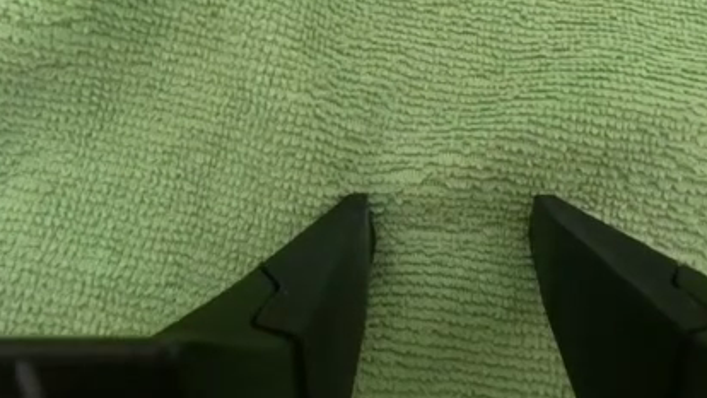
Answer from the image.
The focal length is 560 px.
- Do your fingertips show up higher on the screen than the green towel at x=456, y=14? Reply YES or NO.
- NO
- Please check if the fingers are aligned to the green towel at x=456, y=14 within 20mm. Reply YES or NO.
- NO
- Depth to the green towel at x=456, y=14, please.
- approximately 126mm
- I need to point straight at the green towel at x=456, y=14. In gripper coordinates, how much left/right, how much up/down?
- right by 2mm and up by 37mm
